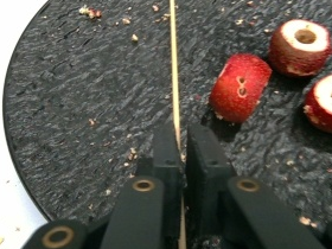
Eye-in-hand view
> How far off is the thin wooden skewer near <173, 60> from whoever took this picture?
5.8 in
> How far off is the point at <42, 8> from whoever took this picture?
5.7 in
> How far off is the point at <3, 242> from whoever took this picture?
4.3 in
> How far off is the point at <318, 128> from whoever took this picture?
5.2 in
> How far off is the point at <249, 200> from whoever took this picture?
2.5 in
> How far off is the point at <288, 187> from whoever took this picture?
4.5 in
